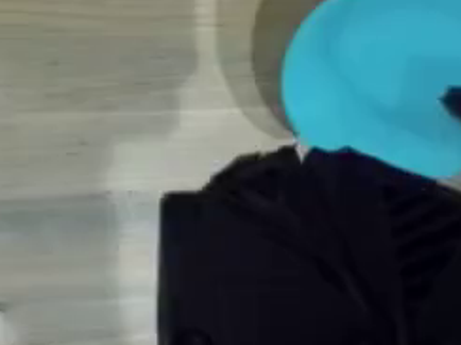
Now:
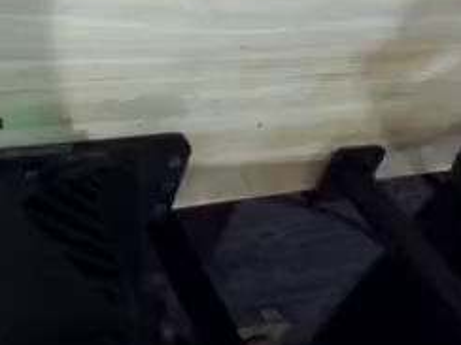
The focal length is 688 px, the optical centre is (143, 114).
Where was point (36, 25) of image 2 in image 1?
[105, 309]
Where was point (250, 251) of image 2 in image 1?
out of view
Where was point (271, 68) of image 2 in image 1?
hidden
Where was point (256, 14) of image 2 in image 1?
hidden
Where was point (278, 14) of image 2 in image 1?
hidden
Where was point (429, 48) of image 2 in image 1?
out of view
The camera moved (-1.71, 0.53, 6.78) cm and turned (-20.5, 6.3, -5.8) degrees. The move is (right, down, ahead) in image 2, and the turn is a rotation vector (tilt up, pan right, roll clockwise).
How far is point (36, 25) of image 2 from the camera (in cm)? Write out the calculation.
In image 1: (105, 309)
Lens distortion: small
With the camera's turn undone = (105, 309) rotated by (20.5, -6.3, 5.8) degrees = (23, 50)
Parallax in y = 50 - 25 = 25 px
Pixels from centre = 50 - 114 = -64 px
Depth = (focal length * move down - pixels from centre * move ahead) / parallax = (688 * 0.53 - (-64) * 6.78) / 25 = (364.64 - (-433.92)) / 25 = 798.56 / 25 = 31.9 cm
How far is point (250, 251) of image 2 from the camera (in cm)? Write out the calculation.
In image 1: out of view, so can't triangulate
Depth ~ 176.6 cm
